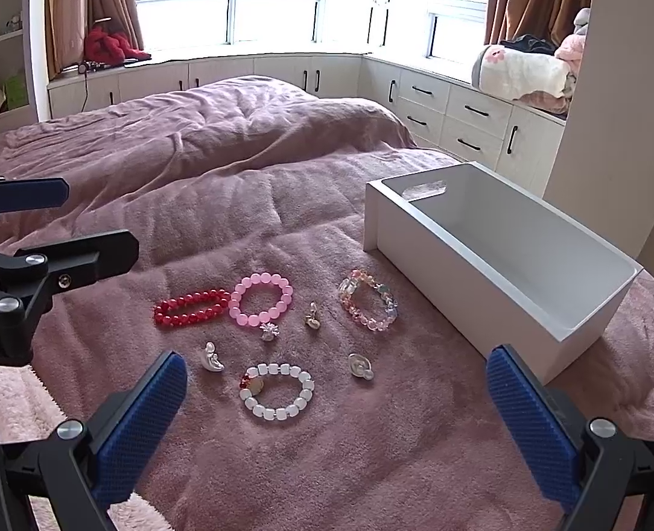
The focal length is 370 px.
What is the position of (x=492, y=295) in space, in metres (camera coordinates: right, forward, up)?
(0.143, 0.298, -0.027)

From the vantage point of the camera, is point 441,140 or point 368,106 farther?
point 441,140

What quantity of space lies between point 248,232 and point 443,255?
26.1 centimetres

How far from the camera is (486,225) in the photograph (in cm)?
49.2

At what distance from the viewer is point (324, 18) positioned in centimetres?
235.0

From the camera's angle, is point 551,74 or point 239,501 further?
point 551,74

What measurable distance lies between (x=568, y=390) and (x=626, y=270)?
0.143m

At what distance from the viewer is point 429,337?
0.369 meters

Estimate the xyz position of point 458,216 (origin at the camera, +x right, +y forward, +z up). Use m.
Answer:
(0.199, 0.533, 0.073)

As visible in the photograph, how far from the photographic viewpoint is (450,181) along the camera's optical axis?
0.495 meters

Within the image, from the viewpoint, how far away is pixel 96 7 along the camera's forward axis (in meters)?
1.363

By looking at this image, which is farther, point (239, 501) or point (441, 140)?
point (441, 140)

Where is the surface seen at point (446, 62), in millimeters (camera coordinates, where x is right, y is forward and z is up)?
(795, 2118, 1354)

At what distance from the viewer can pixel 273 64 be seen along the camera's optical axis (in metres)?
1.777

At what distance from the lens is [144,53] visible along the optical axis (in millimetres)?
1540

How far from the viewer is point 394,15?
2447 millimetres

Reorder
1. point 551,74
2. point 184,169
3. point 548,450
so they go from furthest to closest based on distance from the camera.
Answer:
point 551,74 > point 184,169 > point 548,450

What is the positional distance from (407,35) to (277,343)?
2856 mm

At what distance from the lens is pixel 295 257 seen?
0.460 metres

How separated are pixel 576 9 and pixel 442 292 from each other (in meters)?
1.878

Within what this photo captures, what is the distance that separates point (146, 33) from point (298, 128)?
6.304ft

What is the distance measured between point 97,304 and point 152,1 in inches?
88.19

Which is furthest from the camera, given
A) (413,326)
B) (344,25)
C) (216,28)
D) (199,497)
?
(344,25)
